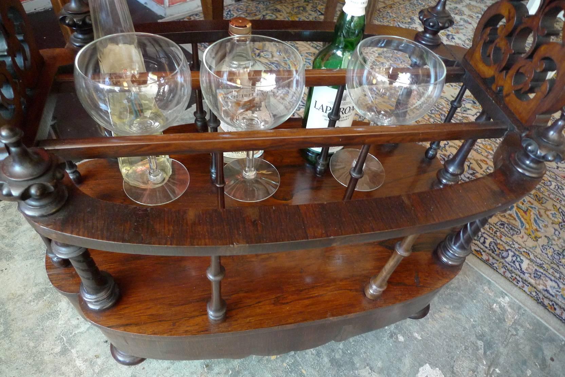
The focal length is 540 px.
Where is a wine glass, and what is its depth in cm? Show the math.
Location: (137, 102)
Opposite edges: (118, 34), (166, 202)
Span in the image = sqrt((166 - 118)^2 + (202 - 34)^2) = 175 px
True span: about 17.0 cm
Distance from the camera = focal length * true span / span in the image = 540 * 17.0 / 175 = 52.5 cm
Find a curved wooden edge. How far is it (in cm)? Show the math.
Location: (268, 221)
Opposite edges: (42, 233), (537, 181)
Span in the image = sqrt((537 - 42)^2 + (233 - 181)^2) = 498 px
True span: about 42.2 cm
Distance from the camera = focal length * true span / span in the image = 540 * 42.2 / 498 = 45.8 cm
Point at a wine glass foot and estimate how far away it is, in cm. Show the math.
Location: (158, 189)
Opposite edges: (124, 189), (190, 177)
Span in the image = sqrt((190 - 124)^2 + (189 - 177)^2) = 67 px
True span: about 7.7 cm
Distance from the camera = focal length * true span / span in the image = 540 * 7.7 / 67 = 62.1 cm
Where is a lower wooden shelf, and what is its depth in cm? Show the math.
Location: (258, 300)
Opposite edges: (79, 311), (455, 275)
Span in the image = sqrt((455 - 79)^2 + (311 - 275)^2) = 378 px
True span: about 41.5 cm
Distance from the camera = focal length * true span / span in the image = 540 * 41.5 / 378 = 59.3 cm
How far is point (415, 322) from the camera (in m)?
0.762
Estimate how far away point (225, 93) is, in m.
0.516
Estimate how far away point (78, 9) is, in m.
0.563
